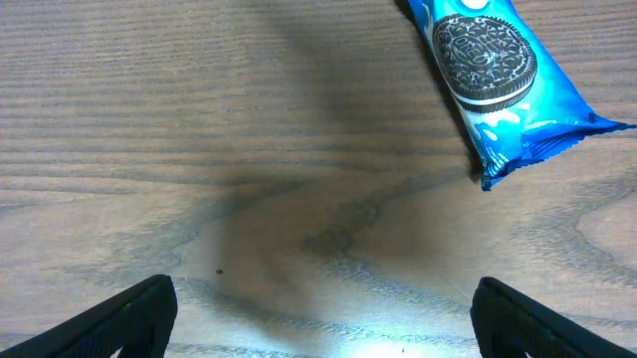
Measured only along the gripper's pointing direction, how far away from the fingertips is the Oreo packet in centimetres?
5.6 cm
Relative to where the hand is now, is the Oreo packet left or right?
right
